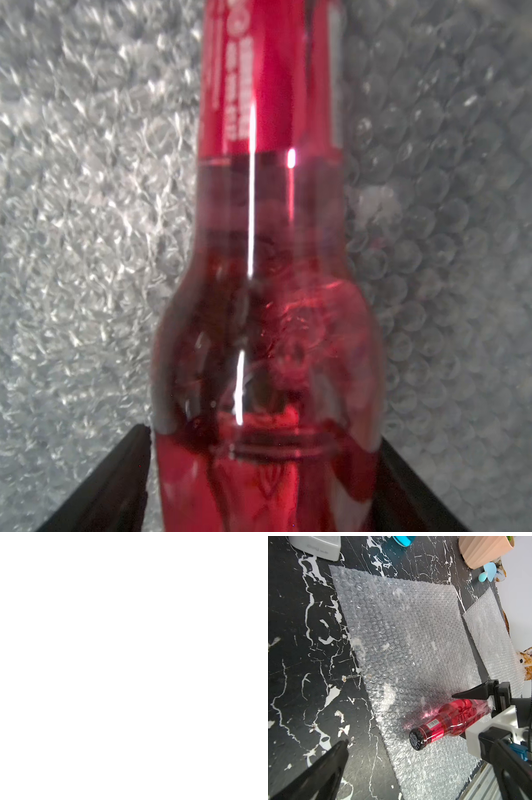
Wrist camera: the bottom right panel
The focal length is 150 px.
How far must the jaws travel forward to reach the level of the bubble wrap sheet at (404,638), in inches? Round it. Answer: The bubble wrap sheet at (404,638) is 8 inches ahead.
how far ahead along the gripper direction is the red bottle at (445,722)
In inches, please. Round it. Answer: The red bottle at (445,722) is 4 inches ahead.
Lateral offset, tool tip to the bubble wrap sheet at (404,638), in inches? Round it. Answer: Approximately 1 inch to the left.
Which way must you shift to be aligned with the red bottle at (445,722): left or right? Answer: Right.
